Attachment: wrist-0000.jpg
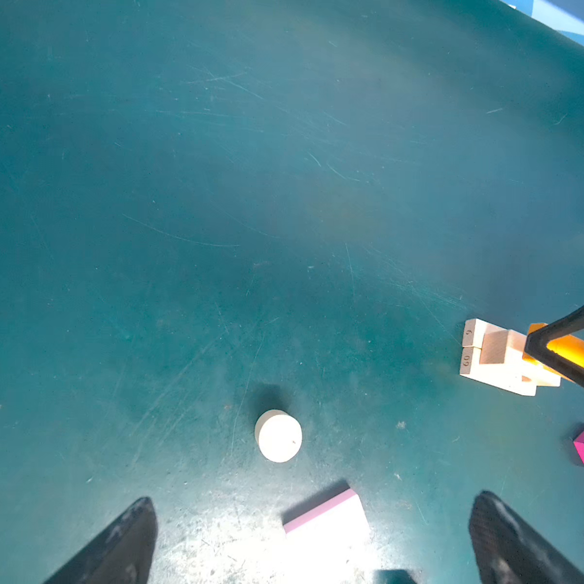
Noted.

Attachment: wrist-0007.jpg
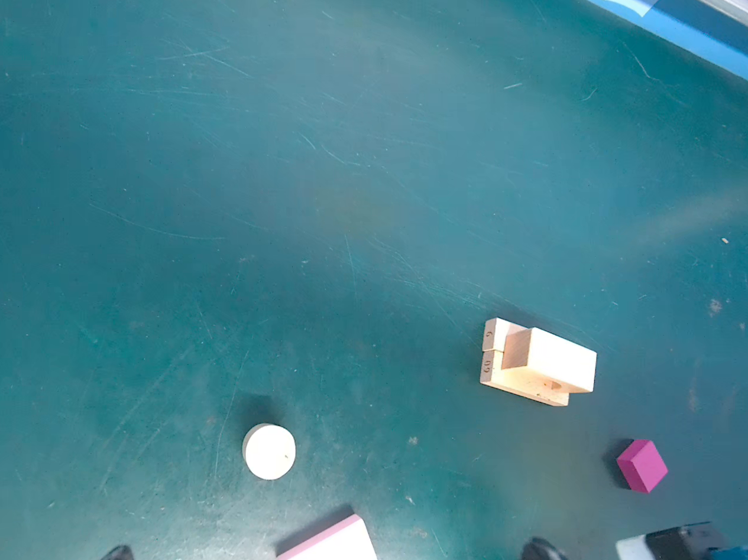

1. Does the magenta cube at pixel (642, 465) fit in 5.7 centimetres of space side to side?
Yes
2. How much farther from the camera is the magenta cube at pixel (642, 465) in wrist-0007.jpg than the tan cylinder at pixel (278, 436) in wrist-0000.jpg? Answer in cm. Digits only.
11.0
